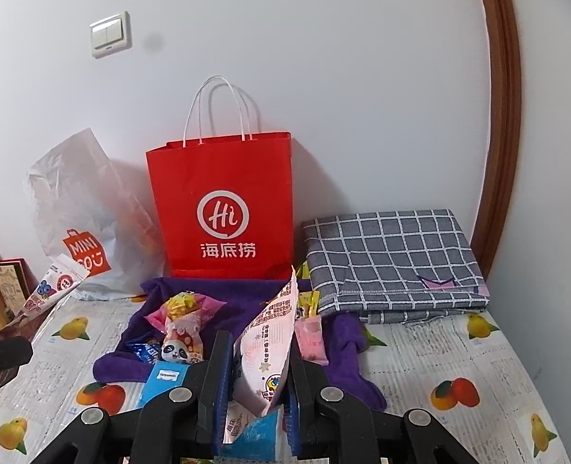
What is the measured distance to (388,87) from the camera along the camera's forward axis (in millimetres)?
479

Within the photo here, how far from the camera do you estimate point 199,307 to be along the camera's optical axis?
1.358 ft

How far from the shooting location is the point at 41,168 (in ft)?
1.068

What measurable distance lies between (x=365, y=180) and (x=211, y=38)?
401 mm

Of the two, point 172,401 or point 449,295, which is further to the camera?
point 449,295

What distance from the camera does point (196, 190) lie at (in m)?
0.437

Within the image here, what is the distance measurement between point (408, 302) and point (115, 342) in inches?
18.85

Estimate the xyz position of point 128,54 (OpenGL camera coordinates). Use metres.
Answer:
(-0.286, 0.356, -0.420)

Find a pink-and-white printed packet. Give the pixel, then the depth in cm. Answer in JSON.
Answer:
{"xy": [274, 336], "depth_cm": 9.5}

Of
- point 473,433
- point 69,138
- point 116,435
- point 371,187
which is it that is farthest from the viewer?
point 371,187

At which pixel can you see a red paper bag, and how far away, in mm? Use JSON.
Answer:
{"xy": [227, 209], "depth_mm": 450}

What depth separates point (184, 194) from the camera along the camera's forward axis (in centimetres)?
43.9

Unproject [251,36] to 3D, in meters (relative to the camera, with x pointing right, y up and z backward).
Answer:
(-0.049, 0.353, -0.432)

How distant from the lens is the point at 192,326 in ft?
1.157

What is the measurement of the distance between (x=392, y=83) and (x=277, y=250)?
386 mm

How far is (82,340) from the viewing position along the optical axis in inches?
15.00

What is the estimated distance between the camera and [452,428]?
25.1cm

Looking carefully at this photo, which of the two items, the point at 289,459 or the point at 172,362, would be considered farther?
the point at 172,362

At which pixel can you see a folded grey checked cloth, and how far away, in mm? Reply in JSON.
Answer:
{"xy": [396, 265], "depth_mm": 496}

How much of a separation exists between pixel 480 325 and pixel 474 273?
0.103 m
